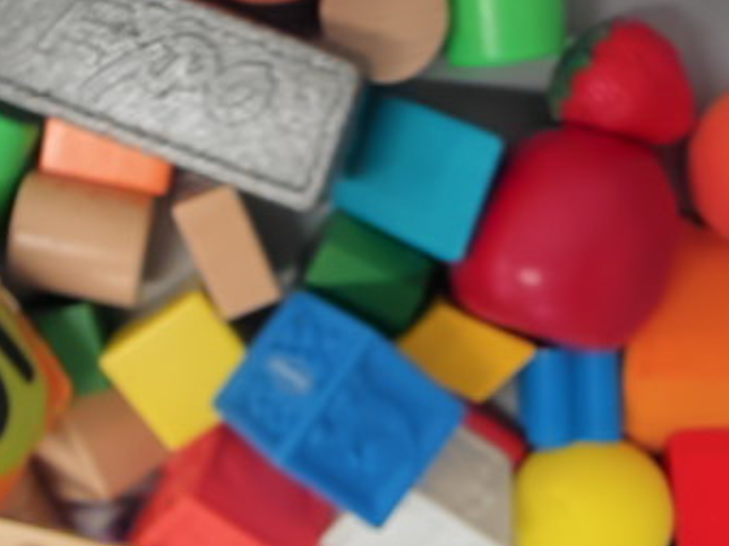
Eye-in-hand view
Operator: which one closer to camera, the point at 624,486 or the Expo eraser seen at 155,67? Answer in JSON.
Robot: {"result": "Expo eraser seen at 155,67"}
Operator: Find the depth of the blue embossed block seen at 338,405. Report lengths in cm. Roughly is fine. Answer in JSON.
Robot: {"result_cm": 35}
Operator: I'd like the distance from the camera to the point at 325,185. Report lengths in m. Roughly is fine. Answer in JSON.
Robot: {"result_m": 0.35}
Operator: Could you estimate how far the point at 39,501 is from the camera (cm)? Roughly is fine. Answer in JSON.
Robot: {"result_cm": 43}
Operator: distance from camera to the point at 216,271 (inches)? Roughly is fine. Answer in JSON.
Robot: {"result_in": 15}
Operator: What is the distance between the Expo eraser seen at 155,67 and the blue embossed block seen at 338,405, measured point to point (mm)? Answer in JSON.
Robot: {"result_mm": 122}
